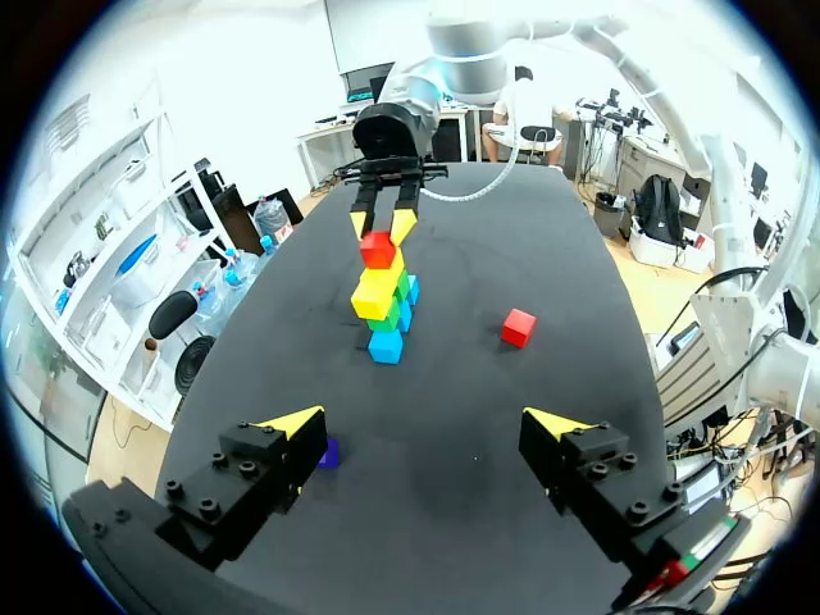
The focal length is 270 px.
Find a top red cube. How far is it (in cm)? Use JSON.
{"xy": [377, 249], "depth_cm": 27.4}
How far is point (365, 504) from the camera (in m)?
0.214
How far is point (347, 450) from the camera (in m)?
0.254
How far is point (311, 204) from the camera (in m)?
2.469
